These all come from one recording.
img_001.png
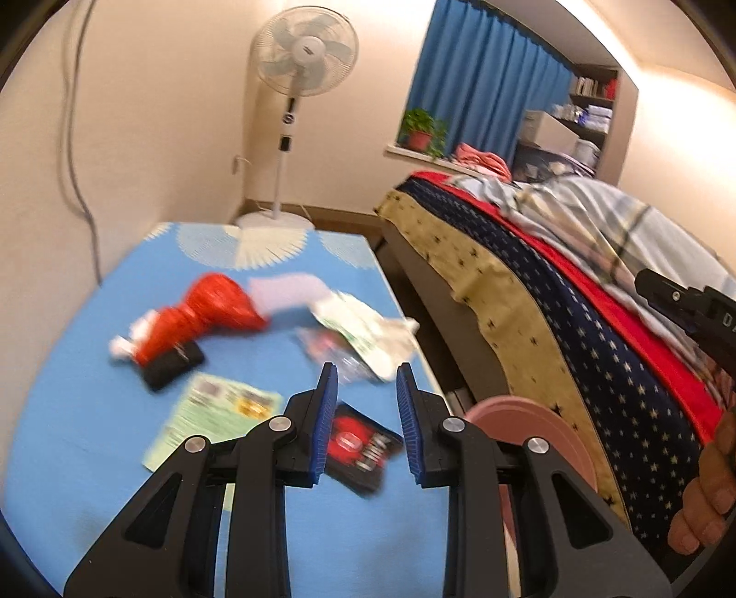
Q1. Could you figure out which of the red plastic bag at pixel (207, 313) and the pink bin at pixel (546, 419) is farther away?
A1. the pink bin

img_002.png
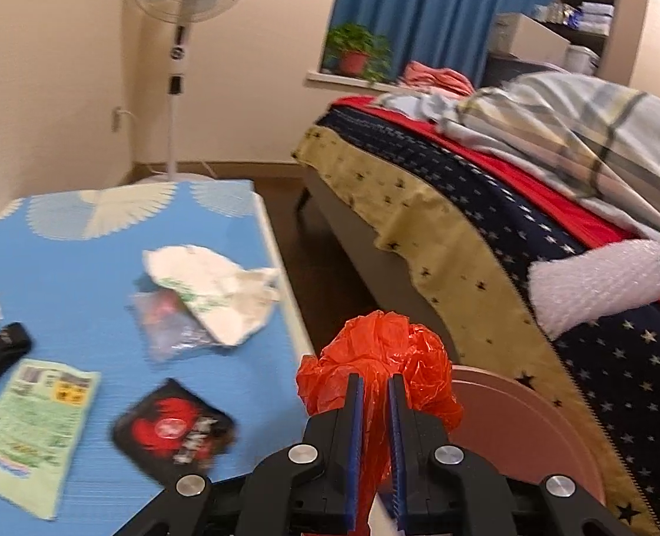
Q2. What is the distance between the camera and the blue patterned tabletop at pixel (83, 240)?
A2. 15 inches

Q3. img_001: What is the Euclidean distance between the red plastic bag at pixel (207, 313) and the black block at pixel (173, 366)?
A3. 3 inches

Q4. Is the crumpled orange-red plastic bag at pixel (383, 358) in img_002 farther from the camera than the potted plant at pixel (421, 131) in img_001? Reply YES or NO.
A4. NO

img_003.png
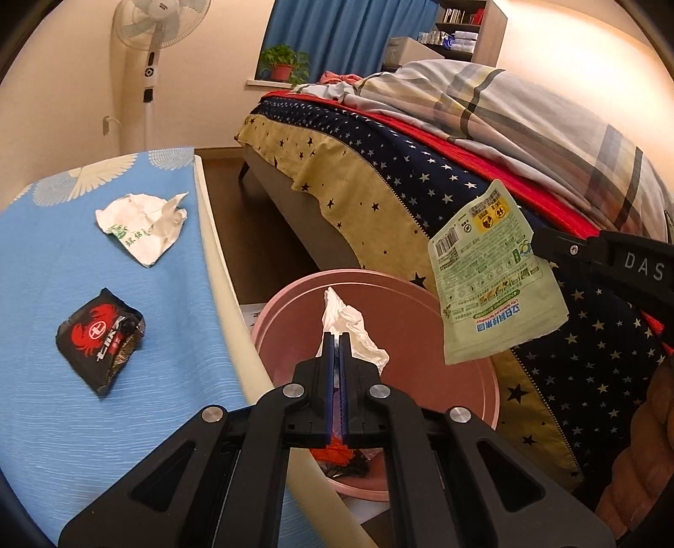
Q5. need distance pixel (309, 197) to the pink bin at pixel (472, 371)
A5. 18 inches

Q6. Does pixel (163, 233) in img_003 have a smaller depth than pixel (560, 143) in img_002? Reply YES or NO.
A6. YES

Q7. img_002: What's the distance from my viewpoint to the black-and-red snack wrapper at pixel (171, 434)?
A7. 8 inches

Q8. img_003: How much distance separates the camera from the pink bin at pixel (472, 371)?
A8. 10 inches

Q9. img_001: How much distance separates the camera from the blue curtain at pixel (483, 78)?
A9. 65 inches

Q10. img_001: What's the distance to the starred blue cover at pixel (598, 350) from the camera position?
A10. 12 inches

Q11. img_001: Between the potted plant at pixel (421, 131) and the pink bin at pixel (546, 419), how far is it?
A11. 68 inches

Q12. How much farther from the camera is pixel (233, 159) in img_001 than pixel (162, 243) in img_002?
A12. 24 inches

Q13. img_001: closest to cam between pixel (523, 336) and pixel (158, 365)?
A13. pixel (158, 365)

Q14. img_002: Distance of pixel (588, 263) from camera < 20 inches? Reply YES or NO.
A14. YES

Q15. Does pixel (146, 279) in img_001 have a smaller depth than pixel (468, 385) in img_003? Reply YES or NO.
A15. NO

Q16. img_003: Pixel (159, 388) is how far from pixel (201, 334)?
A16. 2 inches

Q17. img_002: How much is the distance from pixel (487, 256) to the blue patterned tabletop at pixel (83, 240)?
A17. 20 inches

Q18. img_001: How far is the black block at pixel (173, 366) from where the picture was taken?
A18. 9 inches

